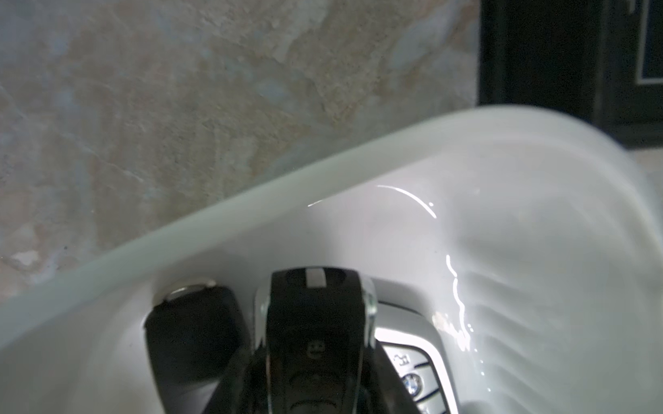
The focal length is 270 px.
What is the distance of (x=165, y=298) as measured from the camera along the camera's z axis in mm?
93

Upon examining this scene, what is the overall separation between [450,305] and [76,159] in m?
0.151

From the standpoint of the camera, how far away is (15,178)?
0.281 feet

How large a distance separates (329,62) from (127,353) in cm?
12.5

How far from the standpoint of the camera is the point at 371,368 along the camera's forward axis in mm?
73

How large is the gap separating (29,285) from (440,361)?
0.160 meters

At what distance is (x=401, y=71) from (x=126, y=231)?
0.382 ft

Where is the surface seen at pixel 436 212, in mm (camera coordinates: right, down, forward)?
(39, 2, 107)

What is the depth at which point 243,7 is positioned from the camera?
0.293 feet

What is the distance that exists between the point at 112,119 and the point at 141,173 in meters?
0.020

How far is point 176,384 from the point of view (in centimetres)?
8.6

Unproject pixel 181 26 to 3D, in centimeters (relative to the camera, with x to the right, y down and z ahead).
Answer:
(-5.2, -5.8, 8.7)

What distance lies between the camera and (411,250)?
11.0 cm

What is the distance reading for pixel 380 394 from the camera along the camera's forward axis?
63 mm

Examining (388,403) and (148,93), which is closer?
(388,403)

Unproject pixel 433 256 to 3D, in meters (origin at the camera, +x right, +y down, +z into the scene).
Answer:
(0.039, 0.018, 0.110)

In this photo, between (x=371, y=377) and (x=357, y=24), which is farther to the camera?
(x=357, y=24)

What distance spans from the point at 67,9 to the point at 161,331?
0.104 metres

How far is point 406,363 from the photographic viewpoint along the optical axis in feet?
0.365

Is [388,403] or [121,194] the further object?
[121,194]

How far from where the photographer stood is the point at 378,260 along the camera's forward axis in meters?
0.110
